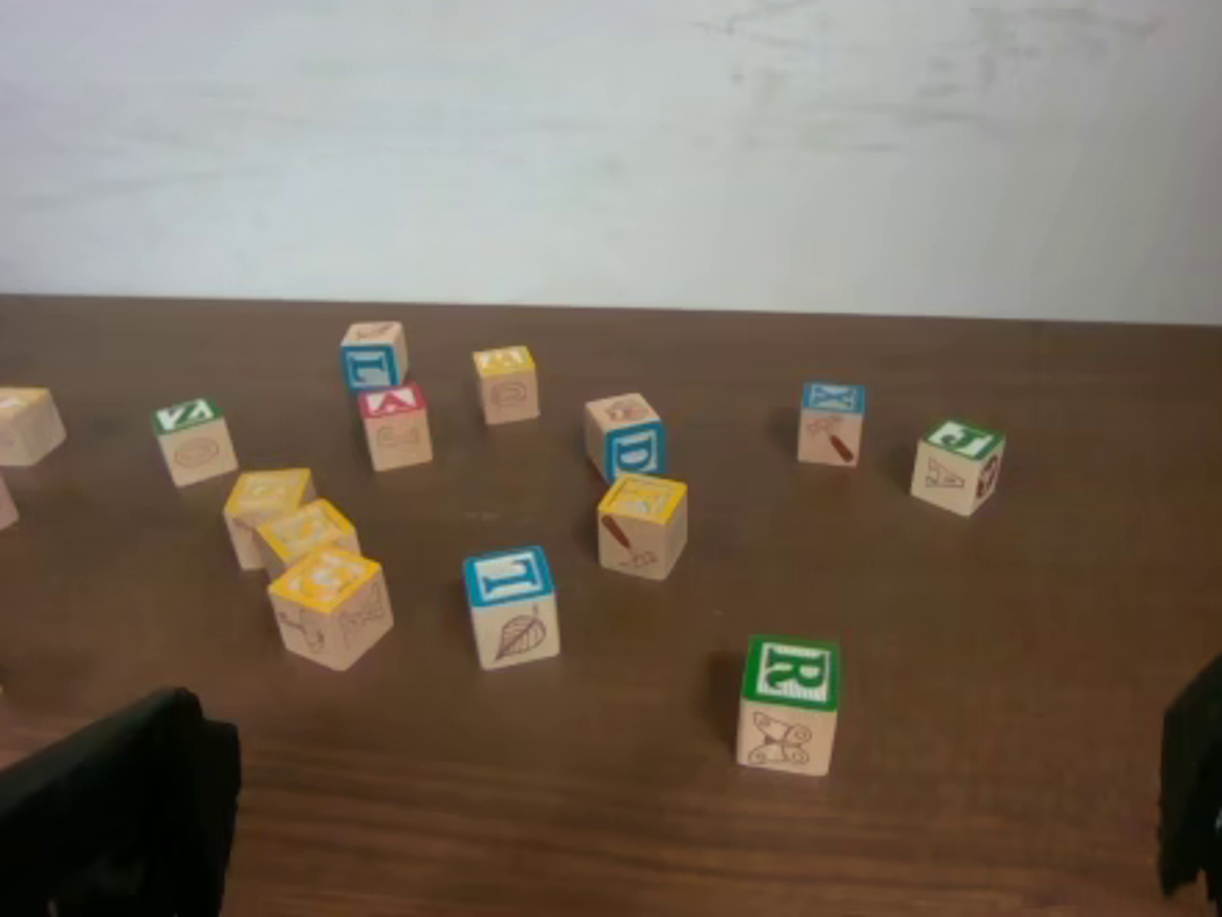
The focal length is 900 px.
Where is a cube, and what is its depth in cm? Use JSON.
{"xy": [508, 583], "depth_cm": 33.2}
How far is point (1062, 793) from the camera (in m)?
0.29
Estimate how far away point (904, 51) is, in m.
0.56
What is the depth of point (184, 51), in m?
0.58
